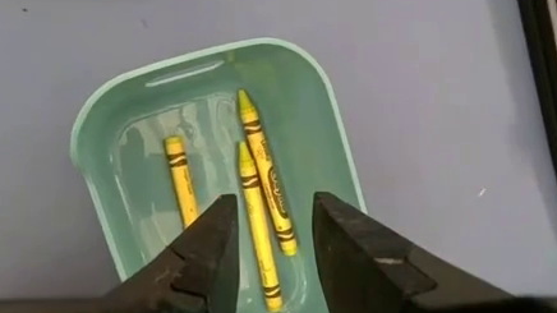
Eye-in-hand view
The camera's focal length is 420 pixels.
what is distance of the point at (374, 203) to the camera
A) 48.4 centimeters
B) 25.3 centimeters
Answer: B
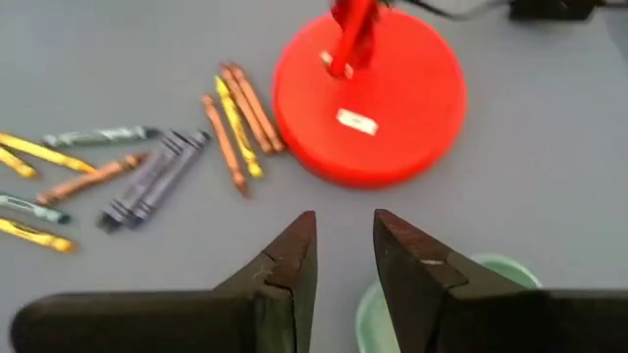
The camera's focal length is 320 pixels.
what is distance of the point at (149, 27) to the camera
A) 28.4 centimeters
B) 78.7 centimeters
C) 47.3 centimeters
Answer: A
